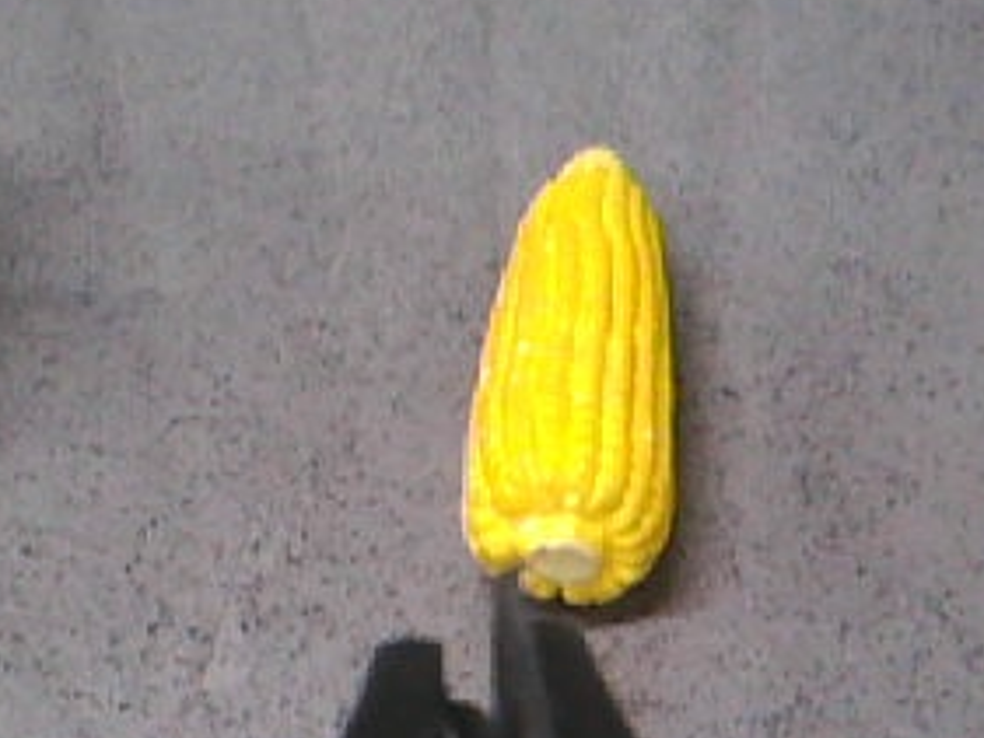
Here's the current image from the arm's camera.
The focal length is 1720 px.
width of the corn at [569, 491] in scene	1.9 inches
